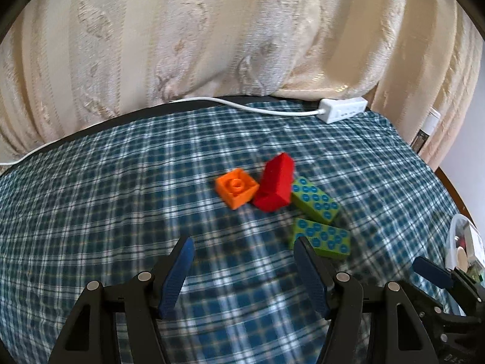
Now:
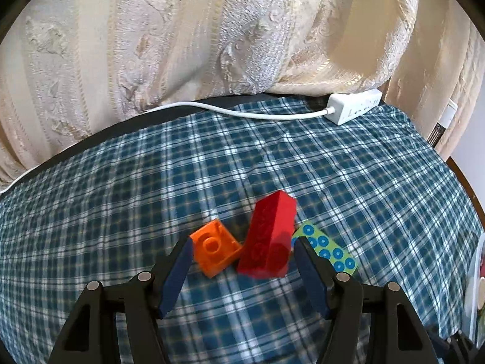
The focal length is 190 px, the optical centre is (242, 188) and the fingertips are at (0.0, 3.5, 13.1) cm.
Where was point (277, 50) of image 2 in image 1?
[283, 62]
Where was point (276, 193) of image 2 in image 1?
[281, 155]
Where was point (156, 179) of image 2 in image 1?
[186, 148]
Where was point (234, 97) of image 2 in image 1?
[246, 97]
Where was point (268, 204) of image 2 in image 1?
[275, 160]
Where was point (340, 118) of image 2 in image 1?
[328, 118]
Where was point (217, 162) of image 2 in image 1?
[235, 140]
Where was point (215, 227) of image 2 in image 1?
[239, 173]
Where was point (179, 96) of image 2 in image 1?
[201, 92]
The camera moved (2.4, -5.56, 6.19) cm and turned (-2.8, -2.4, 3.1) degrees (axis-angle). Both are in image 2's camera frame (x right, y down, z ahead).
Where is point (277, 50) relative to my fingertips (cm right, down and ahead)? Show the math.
Match in image 1: (283, 62)
Lens distortion: too large to triangulate
Estimated depth ≈ 19.3 cm
Right of the camera ≈ 4.4 cm
Down from the camera ≈ -17.8 cm
From the fingertips = (right, down, depth) − fingertips = (4.4, -17.8, 19.3) − (0.0, 3.5, 13.1) = (4.4, -21.3, 6.2) cm
Would closing now pinch that exact spot? no
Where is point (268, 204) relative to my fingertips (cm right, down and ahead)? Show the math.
Match in image 1: (275, 160)
Lens distortion: small
Corrected for the turn = (275, 160) rotated by (2.8, 2.4, -3.1) degrees = (282, 148)
Disparity in y = 148 − 204 = -56 px
Pixels from centre = 148 − 188 = -40 px
Depth = (focal length × move down − pixels from centre × move ahead) ÷ disparity = (190 × (-5.56) − (-40) × 6.19) ÷ (-56) = (-1056.4 − (-247.6)) ÷ (-56) = -808.8 ÷ (-56) = 14.4 cm
Right of the camera = (x − centre x) × depth ÷ focal length = (268 − 242) × 14.4 ÷ 190 = 2.0 cm
Down from the camera = (y − centre y) × depth ÷ focal length = (204 − 188) × 14.4 ÷ 190 = 1.2 cm
From the fingertips = (right, down, depth) − fingertips = (2.0, 1.2, 14.4) − (0.0, 3.5, 13.1) = (2.0, -2.3, 1.3) cm
Would closing now pinch that exact spot? no
